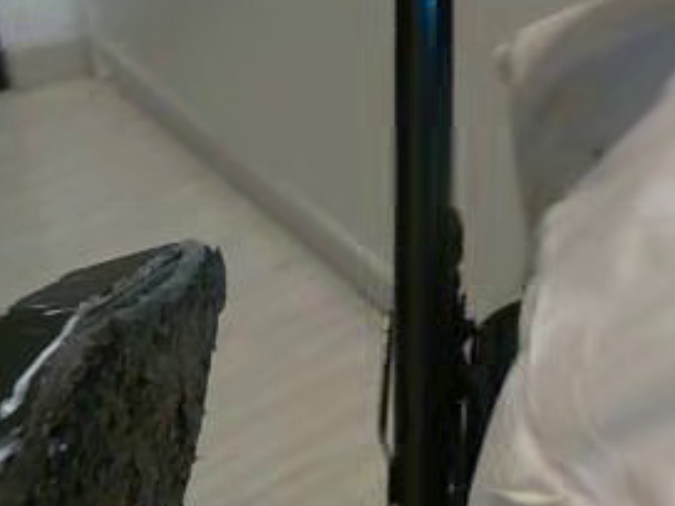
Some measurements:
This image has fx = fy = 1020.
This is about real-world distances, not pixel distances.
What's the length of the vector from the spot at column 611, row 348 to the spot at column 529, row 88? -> About 25.2 centimetres.
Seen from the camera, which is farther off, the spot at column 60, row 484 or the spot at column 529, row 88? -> The spot at column 529, row 88.
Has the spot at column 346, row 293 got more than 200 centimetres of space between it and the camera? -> No.
